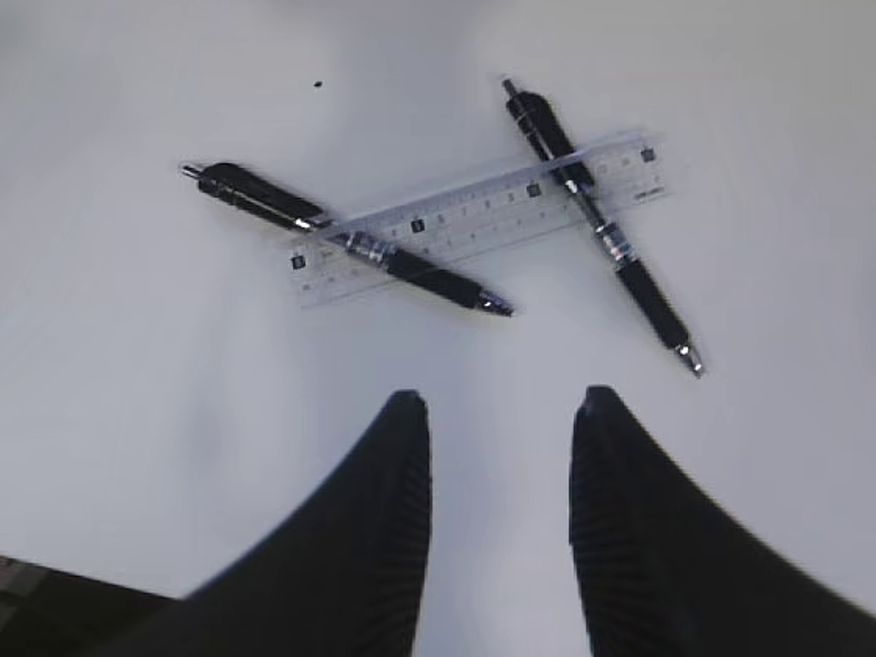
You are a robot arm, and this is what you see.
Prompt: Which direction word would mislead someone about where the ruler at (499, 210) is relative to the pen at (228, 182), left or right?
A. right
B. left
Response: B

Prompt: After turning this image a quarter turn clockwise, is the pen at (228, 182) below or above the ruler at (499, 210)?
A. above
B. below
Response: A

